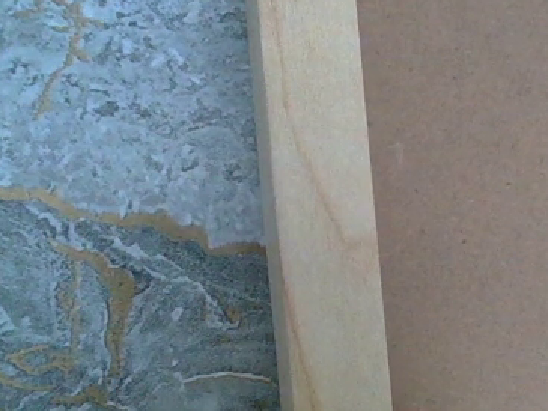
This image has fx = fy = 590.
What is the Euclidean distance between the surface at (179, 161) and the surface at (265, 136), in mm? 18 millimeters.
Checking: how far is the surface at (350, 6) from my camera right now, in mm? 88 millimeters.
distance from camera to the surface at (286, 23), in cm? 8.7 centimeters.
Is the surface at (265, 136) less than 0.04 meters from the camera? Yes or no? No.
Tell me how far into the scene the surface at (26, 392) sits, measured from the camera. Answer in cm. 9.3 centimeters.
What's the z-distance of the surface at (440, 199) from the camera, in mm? 102 millimeters.
